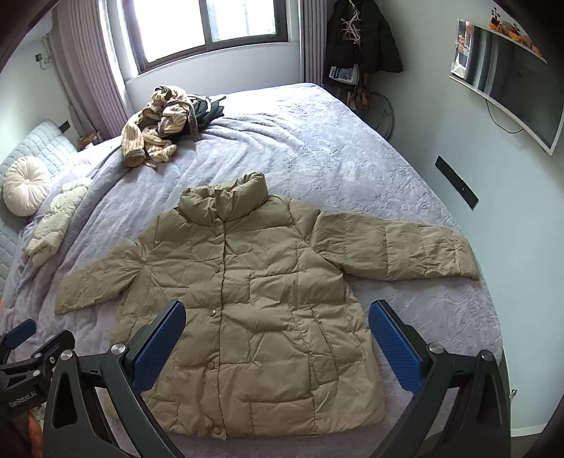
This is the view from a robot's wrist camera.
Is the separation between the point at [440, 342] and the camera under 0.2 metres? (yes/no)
No
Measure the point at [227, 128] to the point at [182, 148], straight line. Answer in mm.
~218 millimetres
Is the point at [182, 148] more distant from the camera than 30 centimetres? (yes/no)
Yes
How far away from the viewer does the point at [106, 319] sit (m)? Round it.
~0.41 metres
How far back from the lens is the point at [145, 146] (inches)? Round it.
~32 inches
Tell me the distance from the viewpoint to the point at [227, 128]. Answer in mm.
~869 millimetres
